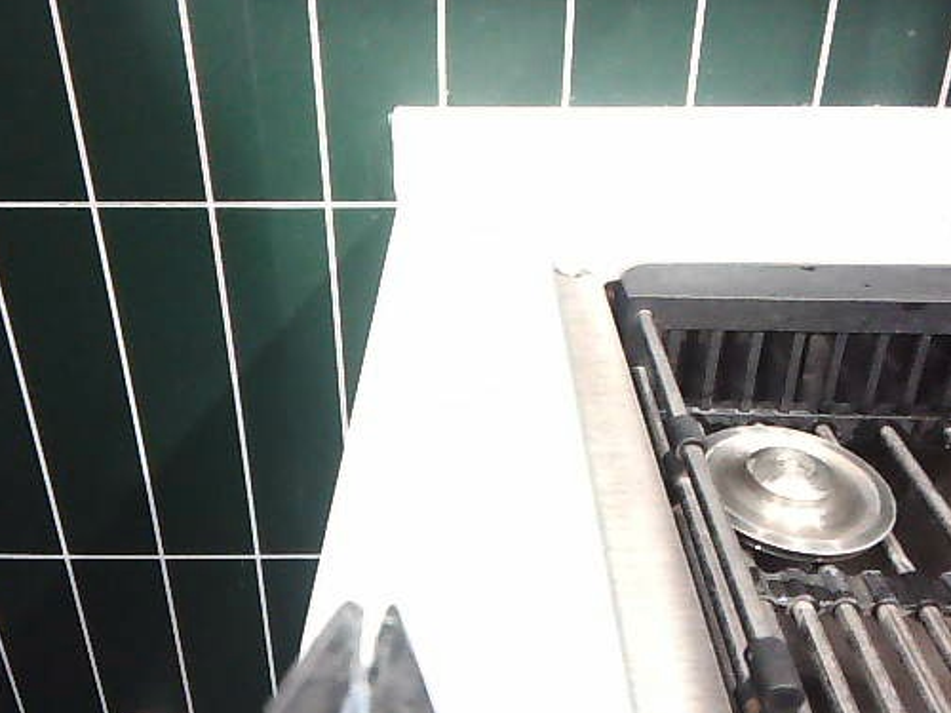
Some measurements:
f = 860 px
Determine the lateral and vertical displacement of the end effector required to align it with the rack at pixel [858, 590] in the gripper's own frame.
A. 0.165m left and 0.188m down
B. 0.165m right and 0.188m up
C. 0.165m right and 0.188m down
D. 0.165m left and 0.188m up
C
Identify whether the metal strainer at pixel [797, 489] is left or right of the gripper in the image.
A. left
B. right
B
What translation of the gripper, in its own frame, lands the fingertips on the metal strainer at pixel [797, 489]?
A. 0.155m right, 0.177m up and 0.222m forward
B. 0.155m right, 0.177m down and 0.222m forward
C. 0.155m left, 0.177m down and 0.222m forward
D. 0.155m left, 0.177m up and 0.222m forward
B
